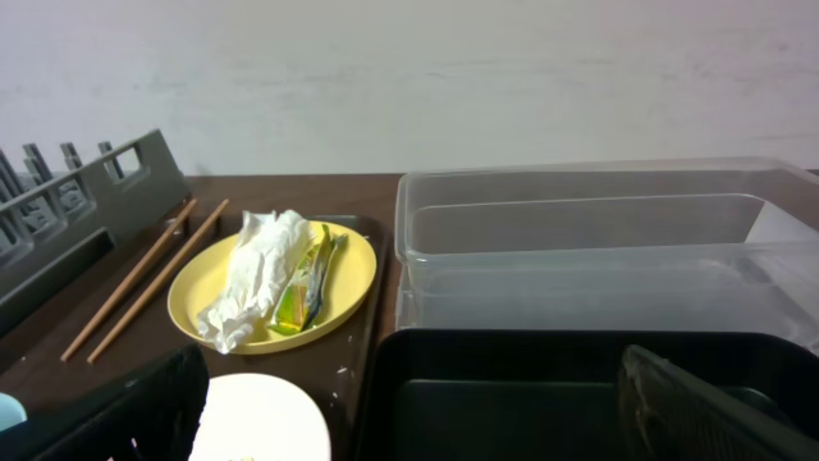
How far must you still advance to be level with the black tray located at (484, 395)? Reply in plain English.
In the gripper's forward direction, the gap from the tips to the black tray located at (484, 395) measures 13.6 centimetres.
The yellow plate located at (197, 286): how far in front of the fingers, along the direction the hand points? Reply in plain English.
The axial distance from the jaws to the yellow plate located at (197, 286) is 25.9 centimetres.
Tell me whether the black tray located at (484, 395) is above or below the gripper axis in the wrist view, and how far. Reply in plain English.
Viewed through the wrist-mounted camera, the black tray located at (484, 395) is displaced vertically from the gripper's boresight by 14.7 centimetres down.
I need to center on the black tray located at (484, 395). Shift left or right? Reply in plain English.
To bring the tool in line with the black tray located at (484, 395), nudge it right.
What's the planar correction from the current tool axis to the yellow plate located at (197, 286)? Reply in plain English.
The alignment correction needed for the yellow plate located at (197, 286) in the gripper frame is 19.8 centimetres to the left and 14.0 centimetres down.
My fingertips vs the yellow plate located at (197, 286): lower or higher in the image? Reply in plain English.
The fingertips are lower in the image.
